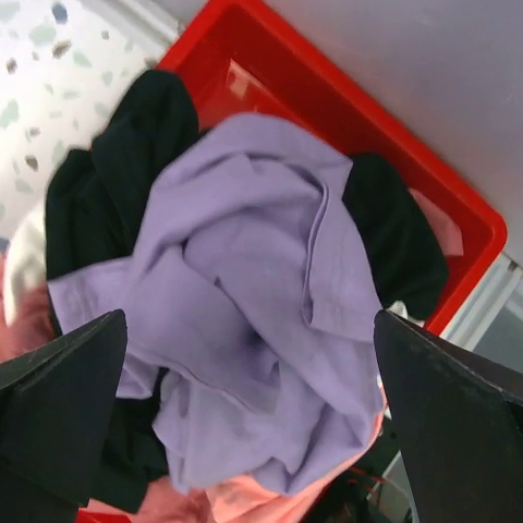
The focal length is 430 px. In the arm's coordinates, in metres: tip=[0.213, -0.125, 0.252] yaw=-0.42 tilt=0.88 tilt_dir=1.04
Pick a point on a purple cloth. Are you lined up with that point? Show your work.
Purple cloth: pixel (245, 289)
Where the gripper would land if lowered vertically: (232, 303)
Gap right in the image ~ 0.007 m
Gap up in the image ~ 0.007 m
Image right, in the arm's axes = (cos(yaw), sin(yaw)) = (cos(-0.42), sin(-0.42)) = (0.913, -0.408)
Image up, in the arm's axes = (-sin(yaw), cos(yaw)) = (0.408, 0.913)
Move = gap right * image right + gap up * image up = 0.007 * (0.913, -0.408) + 0.007 * (0.408, 0.913) = (0.009, 0.004) m
Goal = tip + move = (0.213, -0.125) + (0.009, 0.004) = (0.222, -0.121) m
Distance to move = sqrt(0.009**2 + 0.004**2) = 0.010 m
Lined up (within 0.02 m)? 0.010 < 0.02, so yes
